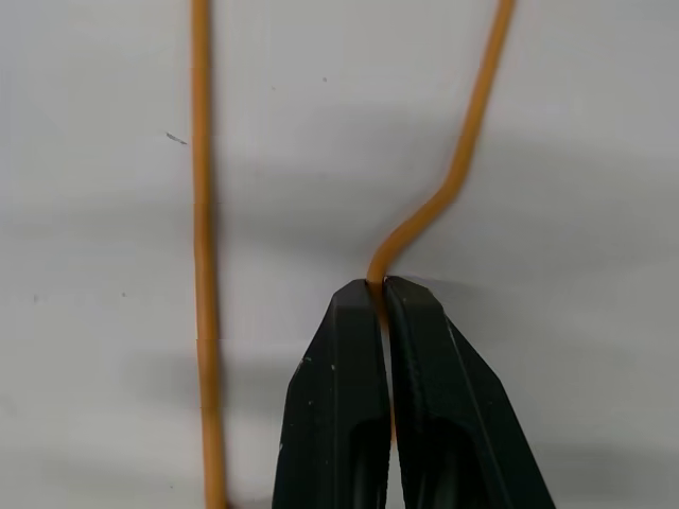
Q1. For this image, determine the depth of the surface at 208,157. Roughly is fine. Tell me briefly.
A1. The z-distance from the camera to the surface at 208,157 is 4 in.

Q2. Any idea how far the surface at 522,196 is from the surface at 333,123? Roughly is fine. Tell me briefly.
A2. As the crow flies, the surface at 522,196 to the surface at 333,123 is 2 in.

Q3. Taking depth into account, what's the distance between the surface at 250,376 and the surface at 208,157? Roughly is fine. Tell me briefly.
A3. The distance of the surface at 250,376 from the surface at 208,157 is about 2 in.

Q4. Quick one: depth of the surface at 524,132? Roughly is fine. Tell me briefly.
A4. The distance between the lens and the surface at 524,132 is 4 in.

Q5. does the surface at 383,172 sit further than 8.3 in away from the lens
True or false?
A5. false

